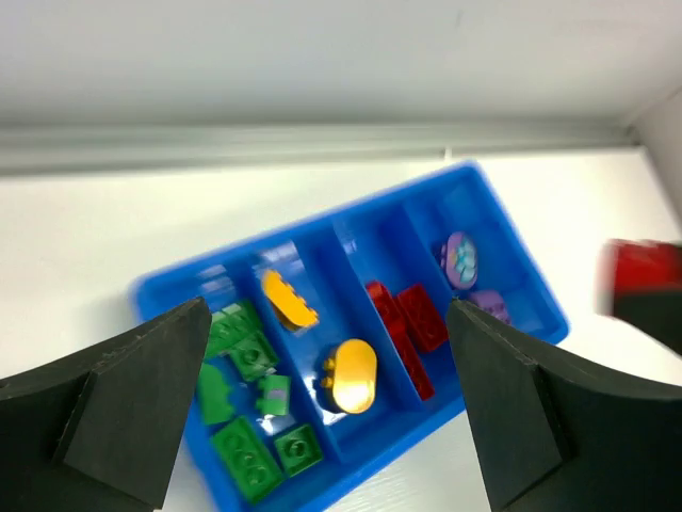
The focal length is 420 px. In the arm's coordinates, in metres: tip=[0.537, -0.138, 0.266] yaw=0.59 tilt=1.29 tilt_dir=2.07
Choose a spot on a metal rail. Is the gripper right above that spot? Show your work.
Metal rail: pixel (321, 144)
Going straight down, the gripper lands at: (247, 382)
Error right in the picture ≈ 0.065 m
Error up in the picture ≈ 0.278 m
Picture right, in the arm's axes = (cos(yaw), sin(yaw)) = (cos(0.59), sin(0.59)) = (0.831, 0.556)
Picture up, in the arm's axes = (-sin(yaw), cos(yaw)) = (-0.556, 0.831)
Move = error right × picture right + error up × picture up = 0.065 × (0.831, 0.556) + 0.278 × (-0.556, 0.831) = (-0.101, 0.267) m
Goal = tip + move = (0.537, -0.138) + (-0.101, 0.267) = (0.436, 0.129) m
Distance to move = √((-0.101)² + 0.267²) = 0.285 m
Lined up (within 0.02 m)? 0.285 ≥ 0.02, so no
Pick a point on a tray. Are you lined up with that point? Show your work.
Tray: pixel (501, 219)
Going straight down, the gripper lands at: (247, 382)
Error right in the picture ≈ 0.233 m
Error up in the picture ≈ 0.161 m
Picture right, in the arm's axes = (cos(yaw), sin(yaw)) = (cos(0.59), sin(0.59)) = (0.831, 0.556)
Picture up, in the arm's axes = (-sin(yaw), cos(yaw)) = (-0.556, 0.831)
Move = error right × picture right + error up × picture up = 0.233 × (0.831, 0.556) + 0.161 × (-0.556, 0.831) = (0.104, 0.263) m
Goal = tip + move = (0.537, -0.138) + (0.104, 0.263) = (0.641, 0.125) m
Distance to move = √(0.104² + 0.263²) = 0.283 m
Lined up (within 0.02 m)? 0.283 ≥ 0.02, so no
